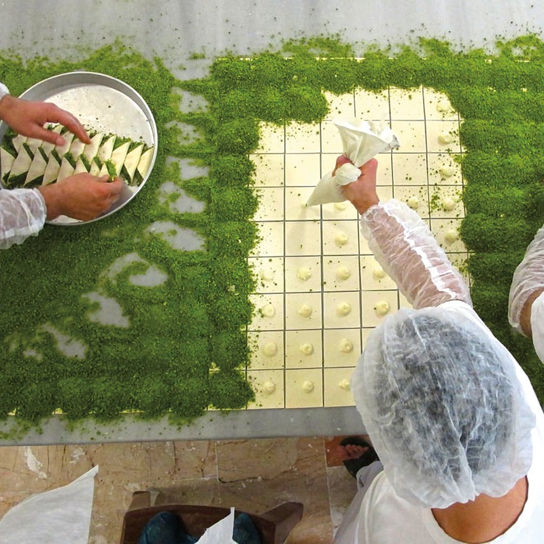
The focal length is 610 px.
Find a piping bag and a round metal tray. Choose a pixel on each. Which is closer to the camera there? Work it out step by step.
Piping bag: at (357, 152), depth ≈ 124.4 cm
Round metal tray: at (95, 115), depth ≈ 141.0 cm
Compare the depths: 124.4 < 141.0
Closer: piping bag
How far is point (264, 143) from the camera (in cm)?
143.3
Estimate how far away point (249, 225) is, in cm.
139.0
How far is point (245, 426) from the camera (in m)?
1.317
